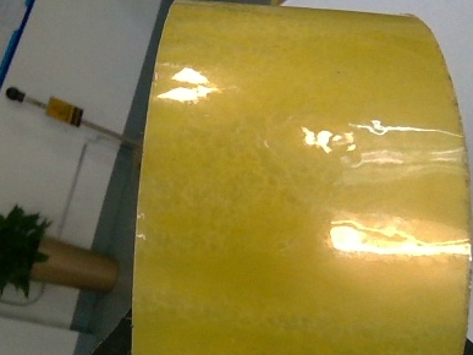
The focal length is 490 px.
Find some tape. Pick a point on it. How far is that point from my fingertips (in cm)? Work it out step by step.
Where the fingertips would meet: at (276, 306), depth ≈ 10.0 cm
Tape: at (300, 228), depth ≈ 6.9 cm
Ahead = object depth − fingertip depth = 6.9 − 10.0 = -3.1 cm
Right of the fingertips ≈ 0.1 cm
Down from the fingertips ≈ -1.8 cm
Straight-line distance = √(ahead² + right² + down²) = √((-3.1)² + 0.1² + (-1.8)²) = 3.6 cm
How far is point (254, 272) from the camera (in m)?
0.068
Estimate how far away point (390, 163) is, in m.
0.071
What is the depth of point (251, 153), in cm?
7.0
